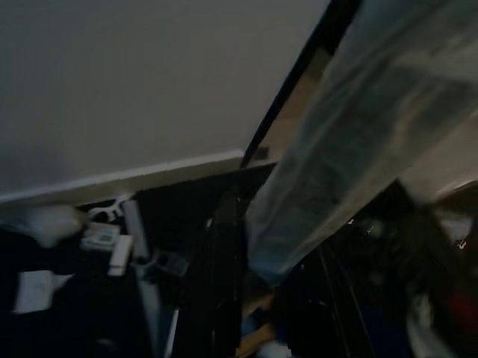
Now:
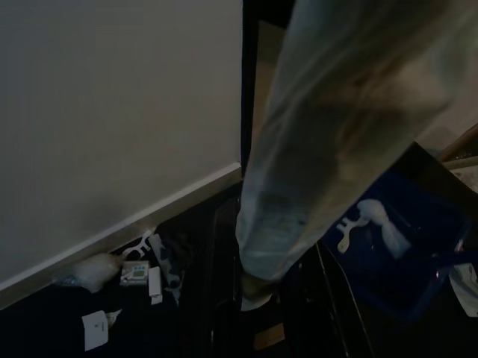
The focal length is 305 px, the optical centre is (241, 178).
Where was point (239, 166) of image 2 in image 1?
[241, 155]
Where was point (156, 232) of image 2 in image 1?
[134, 198]
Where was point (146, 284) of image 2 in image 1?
[110, 251]
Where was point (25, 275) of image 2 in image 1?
out of view
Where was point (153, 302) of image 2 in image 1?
[111, 273]
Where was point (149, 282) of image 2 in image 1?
[115, 250]
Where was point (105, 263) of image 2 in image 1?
[68, 218]
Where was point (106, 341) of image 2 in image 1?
[46, 307]
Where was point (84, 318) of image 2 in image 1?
[24, 274]
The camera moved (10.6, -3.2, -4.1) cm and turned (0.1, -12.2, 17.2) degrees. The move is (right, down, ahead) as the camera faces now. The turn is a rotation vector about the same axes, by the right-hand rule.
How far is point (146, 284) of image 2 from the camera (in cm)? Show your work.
In image 1: (110, 251)
Lens distortion: small
Without the rotation = (110, 251) rotated by (-0.1, 12.2, -17.2) degrees = (206, 272)
Shift in x = 206 - 146 = 60 px
Pixels from centre = 206 - 241 = -35 px
Depth = (focal length × move right - pixels from centre × move ahead) / shift = (305 × 10.6 - (-35) × (-4.1)) / 60 = (3233 - 143.5) / 60 = 3089.5 / 60 = 51.5 cm
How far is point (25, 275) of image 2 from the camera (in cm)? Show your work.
In image 1: out of view, so can't triangulate
Depth ≈ 48.2 cm
